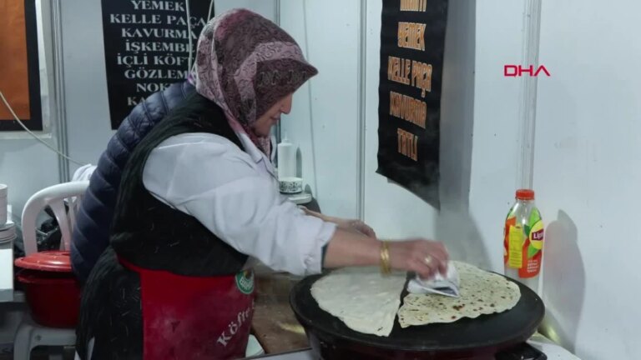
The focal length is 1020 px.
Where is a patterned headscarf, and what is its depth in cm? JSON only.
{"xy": [248, 67], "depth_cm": 208.5}
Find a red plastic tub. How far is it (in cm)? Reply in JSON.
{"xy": [50, 288], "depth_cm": 309.9}
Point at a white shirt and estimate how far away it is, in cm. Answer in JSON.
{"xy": [236, 199], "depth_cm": 195.6}
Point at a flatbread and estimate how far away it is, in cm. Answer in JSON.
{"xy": [465, 305], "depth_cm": 204.9}
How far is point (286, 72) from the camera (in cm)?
211.6
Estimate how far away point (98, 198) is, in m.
2.943
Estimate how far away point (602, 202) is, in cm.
203.1
